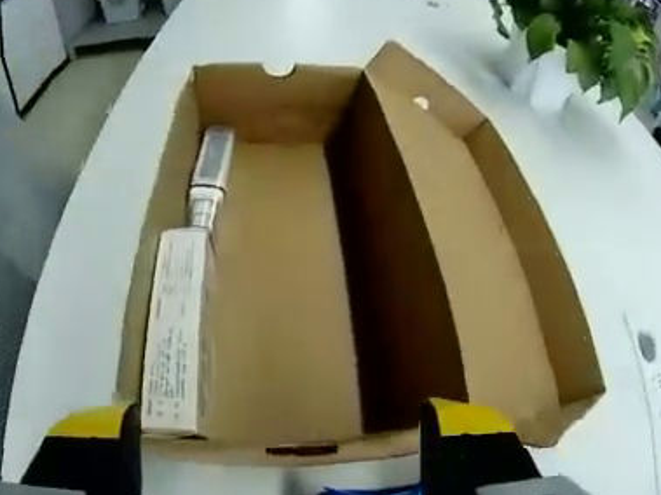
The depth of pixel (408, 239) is 0.220 m.
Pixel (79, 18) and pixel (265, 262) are 2.607 m apart.
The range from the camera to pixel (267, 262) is 0.272 m.
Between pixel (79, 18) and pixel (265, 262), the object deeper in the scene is pixel (79, 18).
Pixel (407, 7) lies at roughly 0.755 m from the camera.
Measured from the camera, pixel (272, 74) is 0.290 m away.
